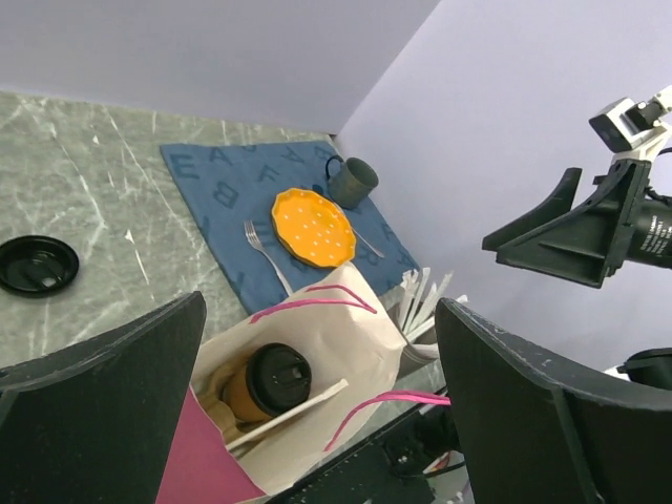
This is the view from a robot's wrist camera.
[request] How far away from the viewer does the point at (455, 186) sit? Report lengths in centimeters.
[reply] 92.5 centimeters.
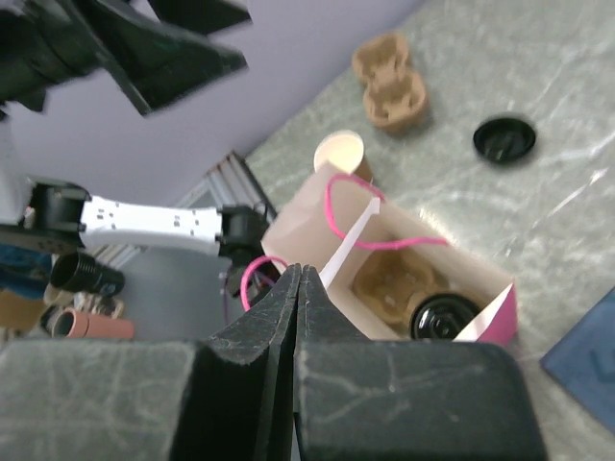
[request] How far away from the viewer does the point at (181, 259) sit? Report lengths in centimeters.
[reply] 81.7 centimeters.
